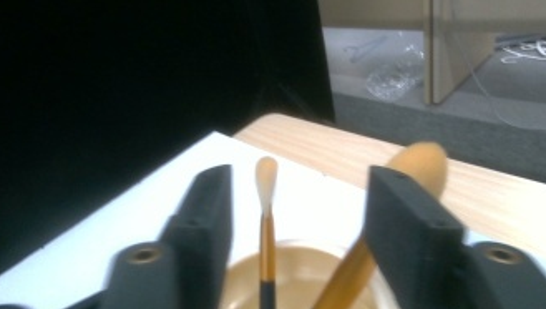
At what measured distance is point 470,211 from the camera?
311 mm

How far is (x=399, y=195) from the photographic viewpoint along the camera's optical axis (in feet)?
0.270

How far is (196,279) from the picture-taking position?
0.239 ft

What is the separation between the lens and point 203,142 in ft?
1.565

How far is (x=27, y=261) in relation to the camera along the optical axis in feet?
1.189

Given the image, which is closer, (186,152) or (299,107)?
(186,152)

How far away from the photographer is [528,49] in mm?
1925

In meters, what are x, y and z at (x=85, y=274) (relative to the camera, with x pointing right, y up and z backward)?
(-0.175, -0.112, -0.326)

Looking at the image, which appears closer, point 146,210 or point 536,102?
point 146,210

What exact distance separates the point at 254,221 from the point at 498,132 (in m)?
1.452

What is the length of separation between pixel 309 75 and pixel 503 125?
0.816 metres

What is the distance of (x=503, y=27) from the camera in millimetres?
1368

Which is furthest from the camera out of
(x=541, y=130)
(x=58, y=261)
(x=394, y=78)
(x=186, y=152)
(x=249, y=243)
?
(x=394, y=78)

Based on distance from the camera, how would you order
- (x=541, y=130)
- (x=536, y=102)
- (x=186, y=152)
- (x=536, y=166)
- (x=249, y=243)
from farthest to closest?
(x=536, y=102) → (x=541, y=130) → (x=536, y=166) → (x=186, y=152) → (x=249, y=243)

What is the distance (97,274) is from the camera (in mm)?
323

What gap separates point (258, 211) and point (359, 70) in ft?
6.201

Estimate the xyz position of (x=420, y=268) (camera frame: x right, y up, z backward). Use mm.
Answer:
(30, -23, -73)

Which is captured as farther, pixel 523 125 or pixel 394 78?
pixel 394 78

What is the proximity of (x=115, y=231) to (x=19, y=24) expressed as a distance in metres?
0.446

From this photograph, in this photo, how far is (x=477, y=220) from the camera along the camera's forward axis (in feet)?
0.991

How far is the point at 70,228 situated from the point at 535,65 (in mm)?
2107

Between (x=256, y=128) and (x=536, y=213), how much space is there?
0.332 metres

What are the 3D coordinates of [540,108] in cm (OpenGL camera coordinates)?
(110.3, 18.8, -150.8)
